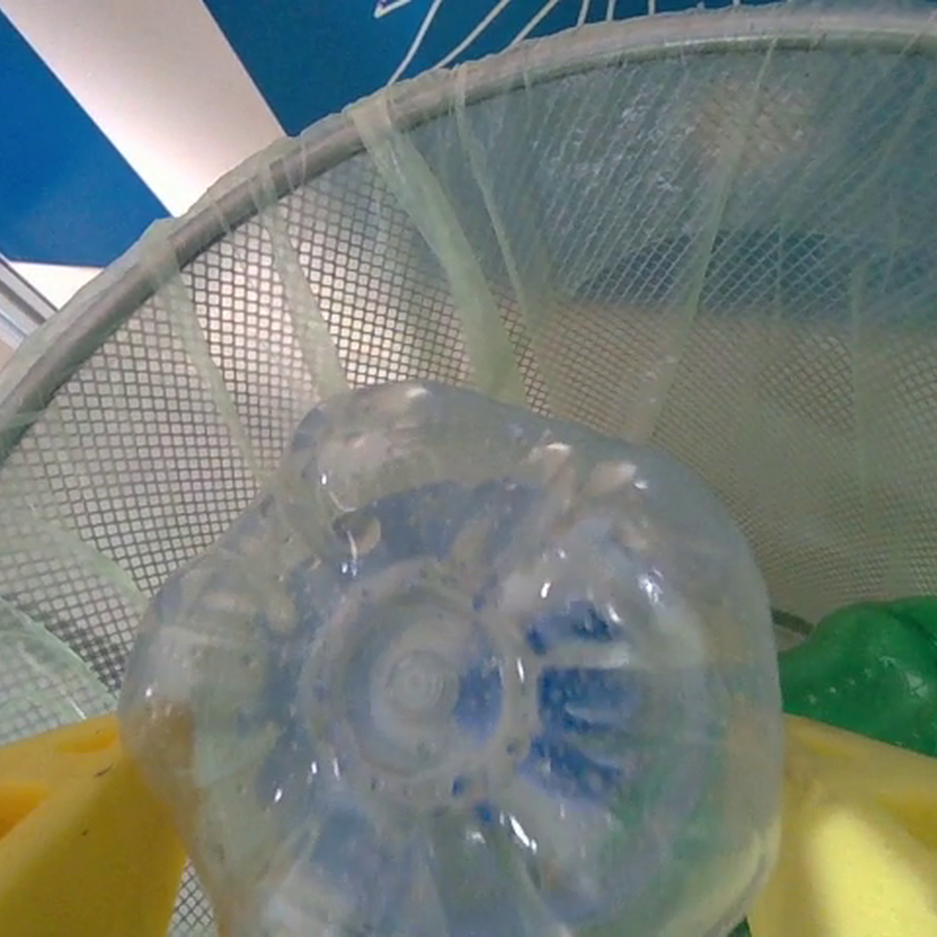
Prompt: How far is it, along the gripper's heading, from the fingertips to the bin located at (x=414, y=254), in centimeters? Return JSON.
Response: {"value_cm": 13.8}

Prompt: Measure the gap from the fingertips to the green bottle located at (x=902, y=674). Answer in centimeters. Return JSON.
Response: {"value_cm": 15.7}

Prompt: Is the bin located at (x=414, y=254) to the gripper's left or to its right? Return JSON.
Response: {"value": "left"}

